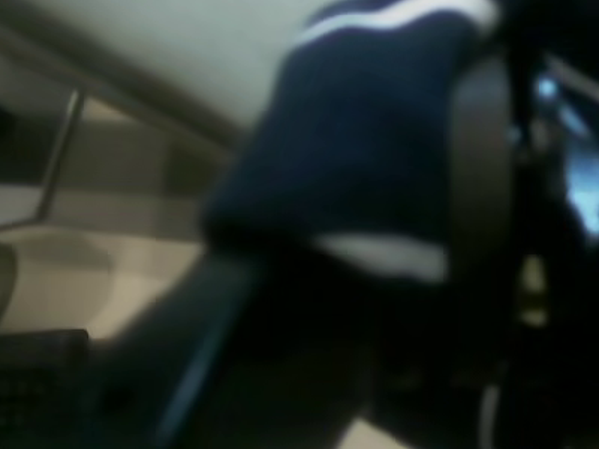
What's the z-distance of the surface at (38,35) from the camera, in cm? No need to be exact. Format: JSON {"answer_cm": 23}
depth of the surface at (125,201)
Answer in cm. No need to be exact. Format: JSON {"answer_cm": 65}
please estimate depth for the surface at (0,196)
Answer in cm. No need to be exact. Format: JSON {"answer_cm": 77}
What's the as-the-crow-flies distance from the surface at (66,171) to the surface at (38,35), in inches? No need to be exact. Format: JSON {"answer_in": 20}
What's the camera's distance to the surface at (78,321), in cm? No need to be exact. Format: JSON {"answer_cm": 63}
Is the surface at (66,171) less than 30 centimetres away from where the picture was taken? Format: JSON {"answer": false}
